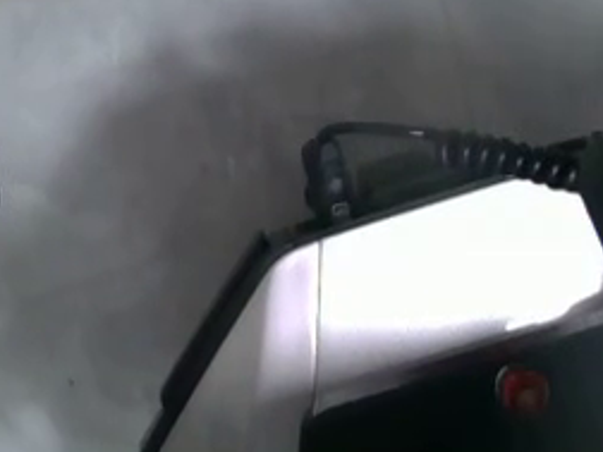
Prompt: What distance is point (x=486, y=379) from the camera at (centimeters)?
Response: 45.9 centimeters

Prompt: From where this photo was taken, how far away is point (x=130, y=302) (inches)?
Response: 26.1 inches

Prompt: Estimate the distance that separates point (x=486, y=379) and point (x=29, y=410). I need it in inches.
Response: 16.1 inches

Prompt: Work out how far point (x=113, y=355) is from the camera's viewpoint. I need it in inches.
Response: 26.4 inches

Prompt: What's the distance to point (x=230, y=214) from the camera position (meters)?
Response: 0.661 meters

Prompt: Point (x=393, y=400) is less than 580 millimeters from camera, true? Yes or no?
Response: Yes

